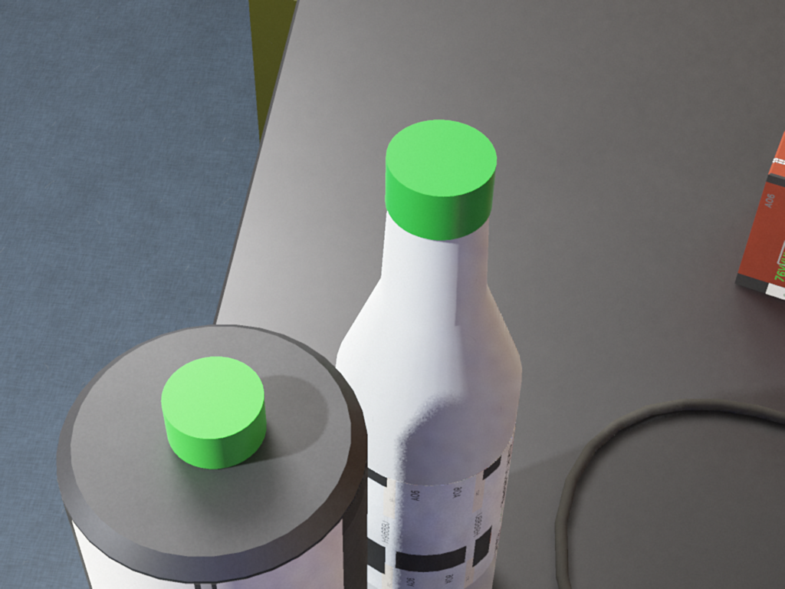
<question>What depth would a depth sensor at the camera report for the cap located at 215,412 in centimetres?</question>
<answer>The camera depth at the cap located at 215,412 is 31.4cm.</answer>
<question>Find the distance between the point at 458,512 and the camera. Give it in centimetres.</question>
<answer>The depth of the point at 458,512 is 45.6cm.</answer>
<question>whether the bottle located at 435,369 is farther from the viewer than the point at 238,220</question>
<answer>No</answer>
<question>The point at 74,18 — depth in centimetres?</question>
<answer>The range from the camera to the point at 74,18 is 208.7cm.</answer>
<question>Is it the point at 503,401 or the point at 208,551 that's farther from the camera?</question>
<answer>Depth comparison of the point at 503,401 and the point at 208,551: the farther is the point at 503,401.</answer>
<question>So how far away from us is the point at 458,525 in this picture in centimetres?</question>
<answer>The point at 458,525 has a depth from the camera of 46.3cm.</answer>
